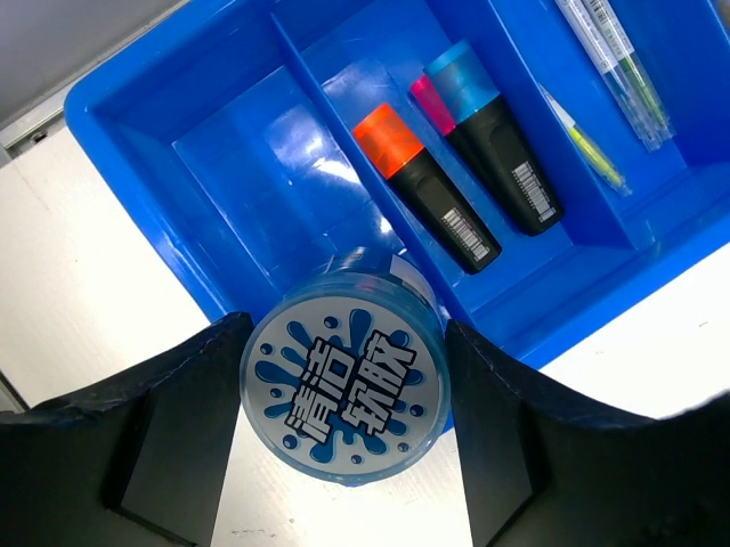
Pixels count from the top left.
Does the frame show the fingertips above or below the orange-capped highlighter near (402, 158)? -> Below.
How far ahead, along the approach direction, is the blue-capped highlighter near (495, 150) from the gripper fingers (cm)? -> Approx. 11.3 centimetres.
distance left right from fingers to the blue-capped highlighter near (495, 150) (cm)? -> 7.2 centimetres to the right.
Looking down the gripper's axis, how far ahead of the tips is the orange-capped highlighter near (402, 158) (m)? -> Approx. 0.113 metres.
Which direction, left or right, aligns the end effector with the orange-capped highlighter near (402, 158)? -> Right.
